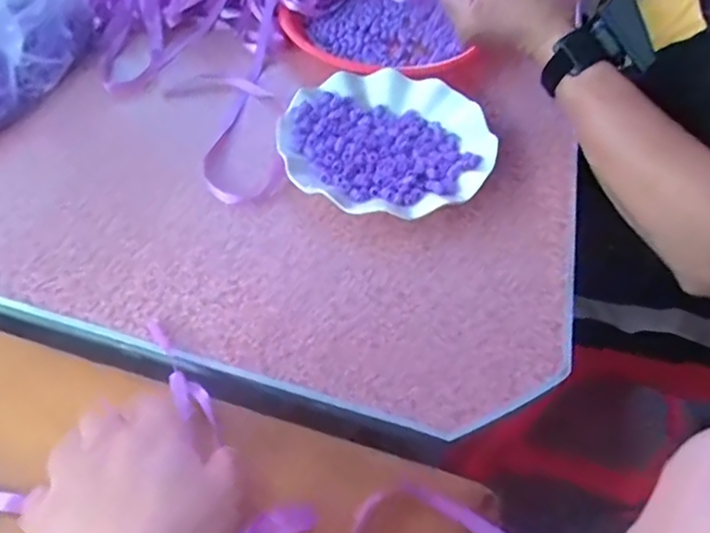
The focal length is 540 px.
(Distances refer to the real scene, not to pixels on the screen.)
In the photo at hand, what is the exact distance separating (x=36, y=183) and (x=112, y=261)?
0.375ft

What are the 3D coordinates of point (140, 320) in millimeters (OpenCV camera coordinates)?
(-147, 37, 368)

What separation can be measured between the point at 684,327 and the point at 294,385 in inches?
17.65

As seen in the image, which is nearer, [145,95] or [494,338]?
[494,338]

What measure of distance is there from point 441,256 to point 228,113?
0.248m

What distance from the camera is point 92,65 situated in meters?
0.555

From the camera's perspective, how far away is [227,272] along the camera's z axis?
1.304ft

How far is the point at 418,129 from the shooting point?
1.615 ft

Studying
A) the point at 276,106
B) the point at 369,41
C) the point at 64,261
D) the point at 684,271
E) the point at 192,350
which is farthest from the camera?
the point at 369,41

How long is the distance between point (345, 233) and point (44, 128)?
0.300m

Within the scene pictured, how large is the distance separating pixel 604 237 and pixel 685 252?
0.270 ft

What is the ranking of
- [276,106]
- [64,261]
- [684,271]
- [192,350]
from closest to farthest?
1. [192,350]
2. [64,261]
3. [684,271]
4. [276,106]

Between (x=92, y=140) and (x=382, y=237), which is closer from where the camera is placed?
(x=382, y=237)

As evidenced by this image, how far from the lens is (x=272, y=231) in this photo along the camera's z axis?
1.385ft

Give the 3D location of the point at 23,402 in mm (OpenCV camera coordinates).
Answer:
(-203, 83, 328)

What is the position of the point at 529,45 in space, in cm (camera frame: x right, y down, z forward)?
(15.6, -19.8, 49.4)

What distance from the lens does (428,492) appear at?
1.004ft

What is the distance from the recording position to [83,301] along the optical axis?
0.375 meters

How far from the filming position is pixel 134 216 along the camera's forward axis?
427 mm

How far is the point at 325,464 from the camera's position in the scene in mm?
307

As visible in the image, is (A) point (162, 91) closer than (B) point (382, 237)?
No

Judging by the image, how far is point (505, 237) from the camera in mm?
441

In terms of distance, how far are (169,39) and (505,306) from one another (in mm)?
459
